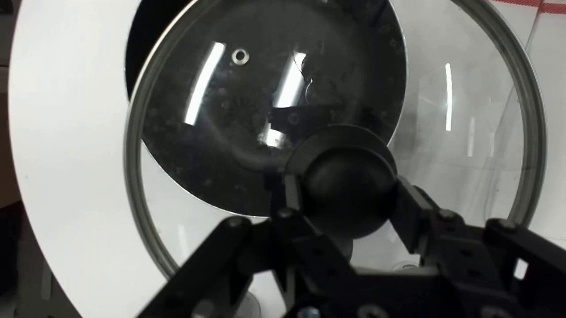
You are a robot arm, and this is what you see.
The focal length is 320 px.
<question>What's the distance from my viewpoint to the spot at pixel (111,183)?</question>
<answer>450 mm.</answer>
<question>I'd like to know how much farther the lid at (469,110) is than the pan at (141,48) from where the camera is.</question>
<answer>50 mm.</answer>
<question>Along the viewing direction, how far away is the spot at pixel (99,265)?</question>
<answer>486 mm.</answer>
<question>In three-dimensional space, how far apart are the lid at (469,110) and the pan at (141,48)?</question>
<answer>350 mm.</answer>
